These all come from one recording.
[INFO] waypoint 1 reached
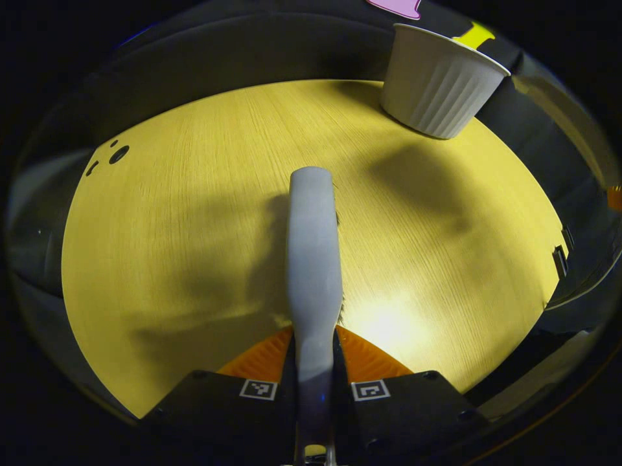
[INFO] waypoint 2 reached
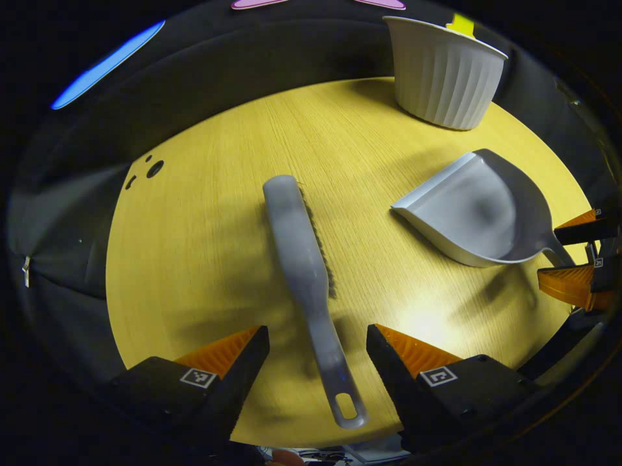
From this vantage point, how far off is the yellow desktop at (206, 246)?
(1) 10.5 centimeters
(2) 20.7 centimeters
2
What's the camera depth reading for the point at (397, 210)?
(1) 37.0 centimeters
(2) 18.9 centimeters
2
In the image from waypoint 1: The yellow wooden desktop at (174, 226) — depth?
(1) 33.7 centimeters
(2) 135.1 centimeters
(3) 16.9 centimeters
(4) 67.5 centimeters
3
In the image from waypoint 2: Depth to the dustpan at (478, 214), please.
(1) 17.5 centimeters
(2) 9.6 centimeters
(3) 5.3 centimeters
1
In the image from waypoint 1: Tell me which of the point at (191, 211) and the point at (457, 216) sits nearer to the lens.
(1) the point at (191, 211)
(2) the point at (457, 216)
1
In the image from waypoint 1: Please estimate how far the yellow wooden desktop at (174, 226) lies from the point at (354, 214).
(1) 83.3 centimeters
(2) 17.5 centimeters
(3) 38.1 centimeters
2
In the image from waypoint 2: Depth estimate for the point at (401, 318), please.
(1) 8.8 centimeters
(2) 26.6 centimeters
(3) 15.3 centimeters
3
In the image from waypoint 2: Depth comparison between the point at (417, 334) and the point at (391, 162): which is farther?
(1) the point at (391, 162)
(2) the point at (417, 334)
1
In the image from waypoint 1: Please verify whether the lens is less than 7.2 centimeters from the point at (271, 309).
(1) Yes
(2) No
2
